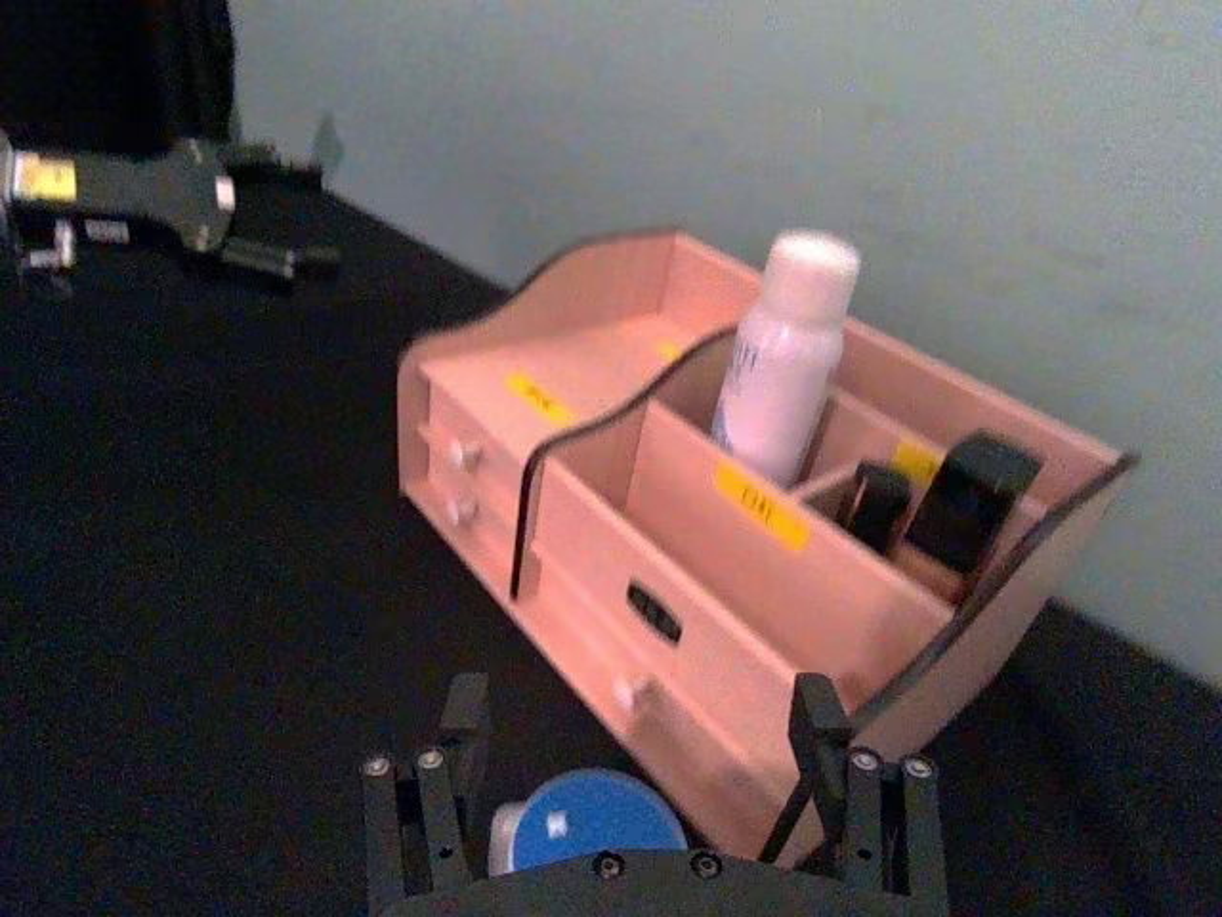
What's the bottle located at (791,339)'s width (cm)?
My estimate is 4.1 cm.

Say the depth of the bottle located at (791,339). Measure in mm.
Around 296 mm.

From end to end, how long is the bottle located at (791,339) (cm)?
9.8 cm, roughly.

